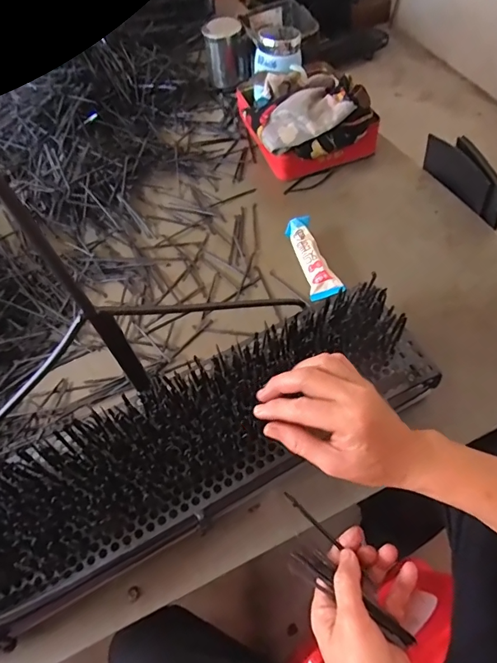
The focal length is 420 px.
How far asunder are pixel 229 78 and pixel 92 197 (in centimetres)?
44.1

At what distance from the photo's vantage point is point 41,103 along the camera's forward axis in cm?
81.4

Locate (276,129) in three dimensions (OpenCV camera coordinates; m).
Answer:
(0.045, -0.331, 0.696)

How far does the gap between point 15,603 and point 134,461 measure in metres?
0.159

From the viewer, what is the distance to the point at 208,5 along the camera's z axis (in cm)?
105.7

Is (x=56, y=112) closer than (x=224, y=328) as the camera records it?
No

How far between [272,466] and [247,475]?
2.6cm

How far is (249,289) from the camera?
2.069 feet

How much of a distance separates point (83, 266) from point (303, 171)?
0.407 m

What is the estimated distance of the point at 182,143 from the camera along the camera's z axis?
849 millimetres

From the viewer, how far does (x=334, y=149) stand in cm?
72.1

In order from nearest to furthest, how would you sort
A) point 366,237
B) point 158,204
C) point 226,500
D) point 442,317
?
point 226,500 < point 442,317 < point 366,237 < point 158,204

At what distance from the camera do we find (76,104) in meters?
0.813

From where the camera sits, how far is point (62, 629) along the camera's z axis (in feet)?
1.456

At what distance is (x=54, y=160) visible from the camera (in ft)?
2.514

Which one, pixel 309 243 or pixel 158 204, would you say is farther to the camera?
pixel 158 204

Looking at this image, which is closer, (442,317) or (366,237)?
(442,317)

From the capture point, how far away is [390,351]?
46.7 cm

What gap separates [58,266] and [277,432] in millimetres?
208

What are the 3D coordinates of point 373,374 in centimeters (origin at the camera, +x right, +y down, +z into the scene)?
(13.3, 4.6, 45.4)

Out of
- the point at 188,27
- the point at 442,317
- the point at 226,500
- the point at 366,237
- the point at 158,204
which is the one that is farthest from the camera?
the point at 188,27

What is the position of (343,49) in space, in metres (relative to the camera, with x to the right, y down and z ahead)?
(0.460, -1.366, 2.059)

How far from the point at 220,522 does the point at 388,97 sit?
1718mm
